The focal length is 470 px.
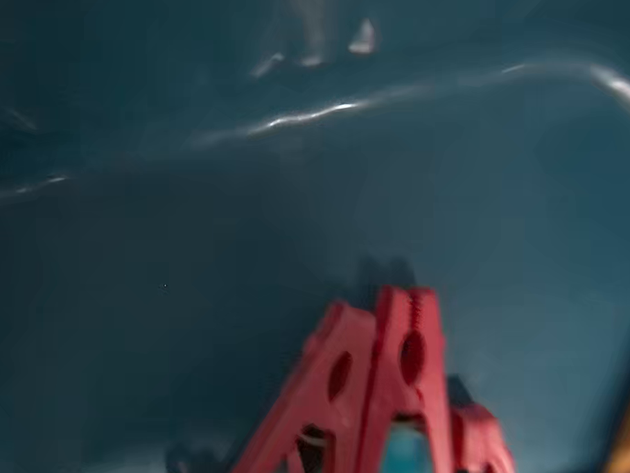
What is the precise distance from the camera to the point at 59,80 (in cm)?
7.9

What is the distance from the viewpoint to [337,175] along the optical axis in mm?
120

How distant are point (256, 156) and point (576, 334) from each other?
0.306ft

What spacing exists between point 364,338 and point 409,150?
46 mm

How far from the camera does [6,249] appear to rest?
0.108 metres

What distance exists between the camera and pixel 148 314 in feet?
0.374

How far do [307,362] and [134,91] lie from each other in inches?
2.76

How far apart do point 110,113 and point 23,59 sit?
2.7 cm

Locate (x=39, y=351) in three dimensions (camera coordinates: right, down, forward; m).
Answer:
(-0.069, 0.027, 0.111)

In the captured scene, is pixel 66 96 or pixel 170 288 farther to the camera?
pixel 170 288

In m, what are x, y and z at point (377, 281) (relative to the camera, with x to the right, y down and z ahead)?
(0.015, 0.011, 0.122)

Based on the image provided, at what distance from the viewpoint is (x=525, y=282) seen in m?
0.127

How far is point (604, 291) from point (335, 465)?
0.081 metres

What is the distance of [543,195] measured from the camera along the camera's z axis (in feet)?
0.418

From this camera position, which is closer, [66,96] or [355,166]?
[66,96]

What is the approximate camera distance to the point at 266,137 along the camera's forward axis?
0.116 meters

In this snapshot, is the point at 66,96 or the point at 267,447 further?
the point at 267,447

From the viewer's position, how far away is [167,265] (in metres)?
0.114

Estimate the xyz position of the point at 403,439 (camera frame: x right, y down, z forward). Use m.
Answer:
(0.020, 0.044, 0.114)

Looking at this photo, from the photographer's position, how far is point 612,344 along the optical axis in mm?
131
